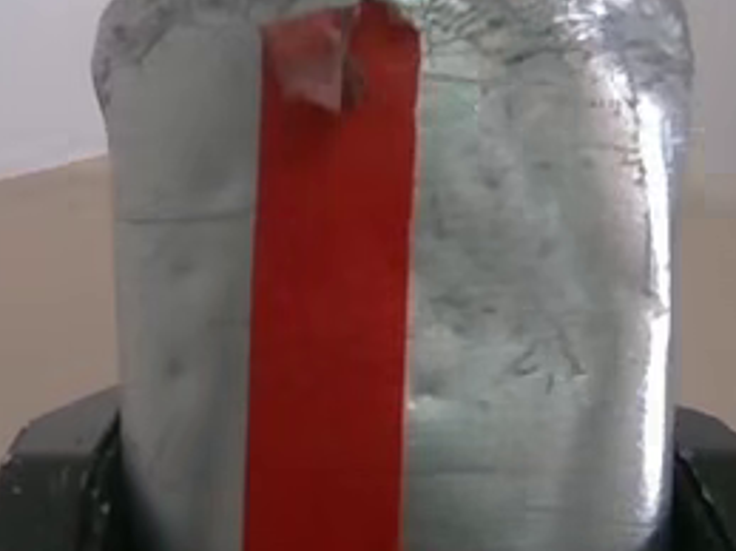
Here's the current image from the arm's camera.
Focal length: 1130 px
1. Calculate the distance from the spot at pixel (555, 41) to the spot at pixel (362, 347).
A. 1 cm
B. 2 cm
B. 2 cm
2. the depth at the spot at pixel (555, 41)?
A. 14 cm
B. 7 cm
C. 62 cm
D. 30 cm
B. 7 cm
3. How distant is the spot at pixel (407, 296) from the spot at pixel (316, 427) (centimeters)? Roughly is fine.
1 cm
4. Depth reading at the spot at pixel (316, 427)?
A. 6 cm
B. 3 cm
A. 6 cm
